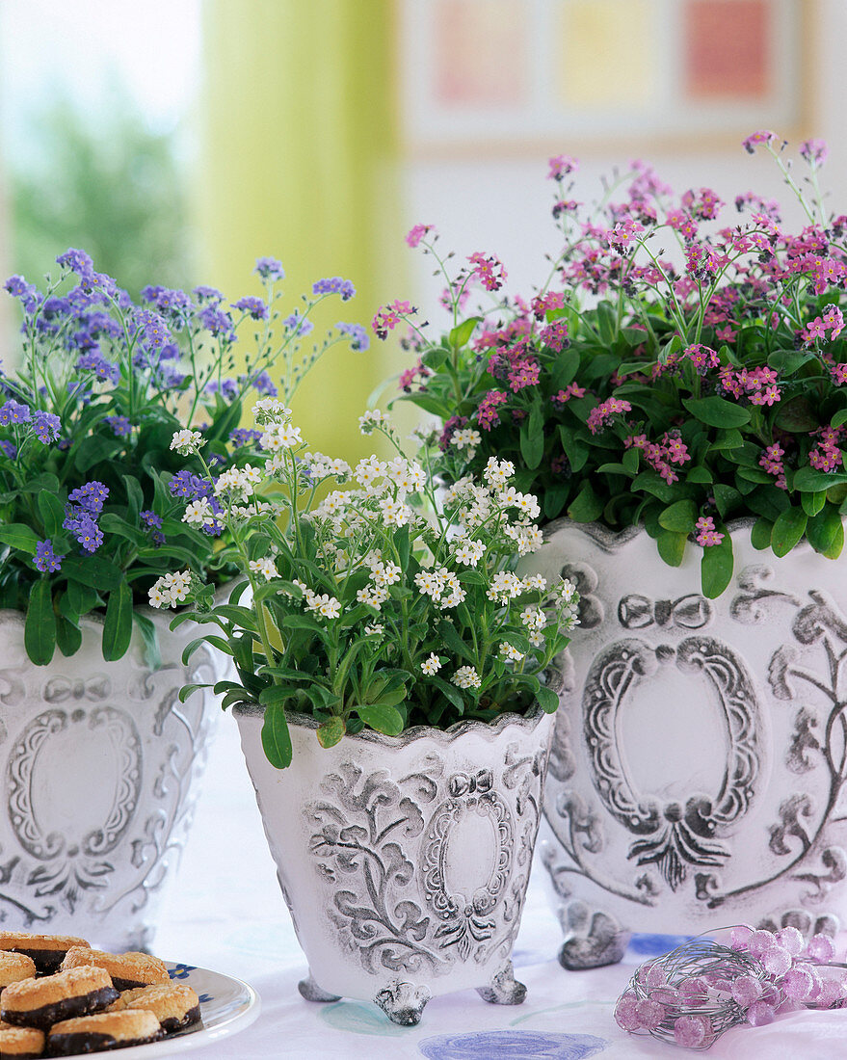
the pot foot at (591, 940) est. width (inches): 1.1
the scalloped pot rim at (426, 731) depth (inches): 28.1
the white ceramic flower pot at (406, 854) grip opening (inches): 4.6
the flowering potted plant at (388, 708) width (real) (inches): 6.1
